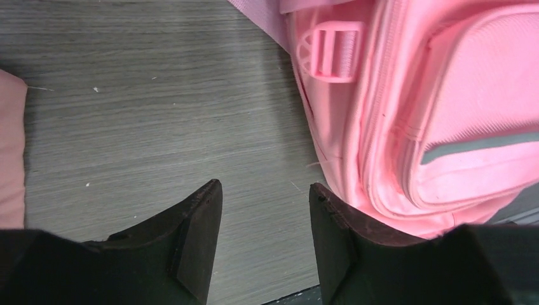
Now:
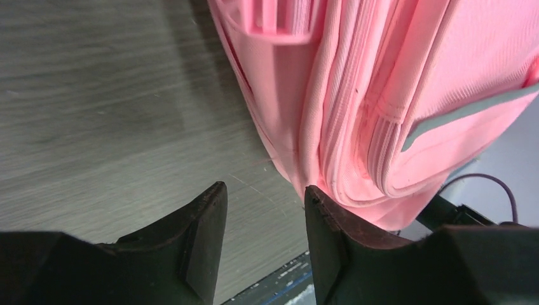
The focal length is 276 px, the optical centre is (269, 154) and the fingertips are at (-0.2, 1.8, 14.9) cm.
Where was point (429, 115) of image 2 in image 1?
[450, 141]
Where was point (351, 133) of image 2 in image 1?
[383, 149]
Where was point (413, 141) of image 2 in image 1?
[434, 159]
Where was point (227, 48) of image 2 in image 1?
[299, 85]
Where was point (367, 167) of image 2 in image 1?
[398, 179]
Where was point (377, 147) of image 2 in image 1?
[402, 160]
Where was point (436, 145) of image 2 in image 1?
[466, 170]
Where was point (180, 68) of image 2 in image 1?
[266, 97]
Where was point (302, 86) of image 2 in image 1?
[347, 110]
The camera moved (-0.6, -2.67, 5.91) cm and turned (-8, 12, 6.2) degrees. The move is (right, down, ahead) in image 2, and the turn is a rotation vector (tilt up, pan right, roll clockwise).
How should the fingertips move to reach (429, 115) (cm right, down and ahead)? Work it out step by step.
Same point in image 1: (450, 141)
Lens distortion: small
Without the rotation = (450, 141) rotated by (8, -12, -6.2) degrees = (375, 90)
Shift in x = 375 - 429 = -54 px
Pixels from centre = 375 - 269 = 106 px
Depth = (focal length * move right - pixels from centre * move ahead) / shift = (276 * (-0.6) - 106 * 5.91) / (-54) = (-165.6 - 626.46) / (-54) = -792.06 / (-54) = 14.7 cm
Right of the camera = (x - centre x) * depth / focal length = (429 - 269) * 14.7 / 276 = 8.5 cm
Down from the camera = (y - centre y) * depth / focal length = (115 - 154) * 14.7 / 276 = -2.1 cm
From the fingertips = (right, down, depth) - fingertips = (8.5, -2.1, 14.7) - (-0.2, 1.8, 14.9) = (8.7, -3.9, -0.2) cm
If I closed now, would that point be between the fingertips? no
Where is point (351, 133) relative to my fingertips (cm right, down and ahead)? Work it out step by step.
Same point in image 1: (383, 149)
Lens distortion: small
Without the rotation = (383, 149) rotated by (8, -12, -6.2) degrees = (318, 103)
Shift in x = 318 - 351 = -33 px
Pixels from centre = 318 - 269 = 49 px
Depth = (focal length * move right - pixels from centre * move ahead) / shift = (276 * (-0.6) - 49 * 5.91) / (-33) = (-165.6 - 289.59) / (-33) = -455.19 / (-33) = 13.8 cm
Right of the camera = (x - centre x) * depth / focal length = (351 - 269) * 13.8 / 276 = 4.1 cm
Down from the camera = (y - centre y) * depth / focal length = (133 - 154) * 13.8 / 276 = -1.1 cm
From the fingertips = (right, down, depth) - fingertips = (4.1, -1.1, 13.8) - (-0.2, 1.8, 14.9) = (4.3, -2.9, -1.1) cm
If I closed now, would that point be between the fingertips? no
